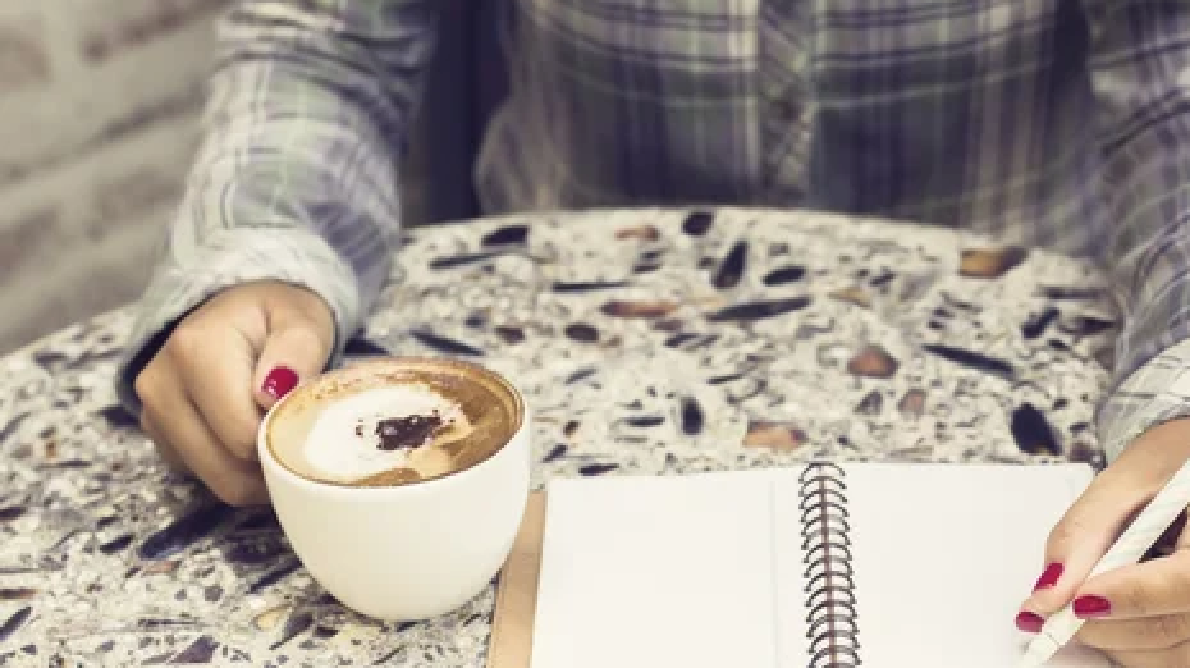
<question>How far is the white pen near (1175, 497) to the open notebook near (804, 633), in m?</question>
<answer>Approximately 0.126 m.</answer>
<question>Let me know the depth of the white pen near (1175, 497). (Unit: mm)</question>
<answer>Approximately 768 mm.</answer>
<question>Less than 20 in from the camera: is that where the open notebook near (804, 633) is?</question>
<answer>No.</answer>
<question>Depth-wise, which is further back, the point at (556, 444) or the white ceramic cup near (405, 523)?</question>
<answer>The point at (556, 444).</answer>
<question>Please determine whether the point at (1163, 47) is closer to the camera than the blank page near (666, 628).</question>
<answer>No.</answer>
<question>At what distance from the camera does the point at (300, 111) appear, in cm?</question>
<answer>Approximately 102.7 cm.</answer>
